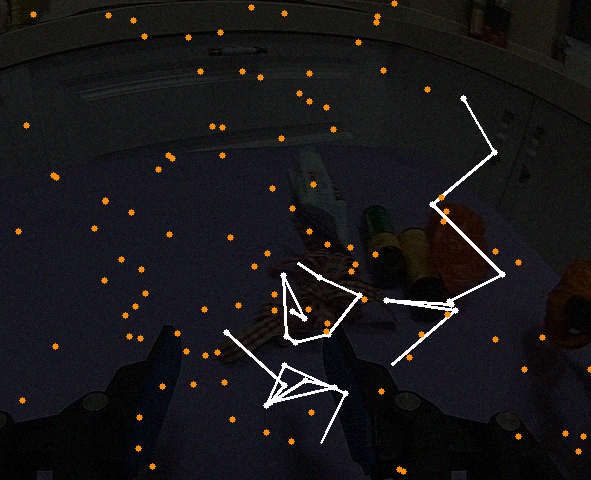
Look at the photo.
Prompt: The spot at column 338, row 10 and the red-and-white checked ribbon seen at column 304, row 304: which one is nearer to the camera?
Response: red-and-white checked ribbon seen at column 304, row 304

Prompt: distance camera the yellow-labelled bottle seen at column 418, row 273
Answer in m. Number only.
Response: 0.224

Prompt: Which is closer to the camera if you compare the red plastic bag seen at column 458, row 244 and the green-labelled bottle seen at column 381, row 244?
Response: red plastic bag

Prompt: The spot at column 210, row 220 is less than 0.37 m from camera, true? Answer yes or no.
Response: Yes.

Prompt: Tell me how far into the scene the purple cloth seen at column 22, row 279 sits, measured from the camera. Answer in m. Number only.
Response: 0.201

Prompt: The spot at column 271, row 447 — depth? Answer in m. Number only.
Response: 0.144

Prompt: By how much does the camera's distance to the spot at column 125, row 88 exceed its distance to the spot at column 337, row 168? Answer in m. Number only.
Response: 0.185

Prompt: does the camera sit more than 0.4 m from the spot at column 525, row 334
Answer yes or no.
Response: No.

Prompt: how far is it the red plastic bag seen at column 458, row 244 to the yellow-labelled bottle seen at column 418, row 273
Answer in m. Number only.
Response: 0.033

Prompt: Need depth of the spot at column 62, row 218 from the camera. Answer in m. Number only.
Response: 0.263

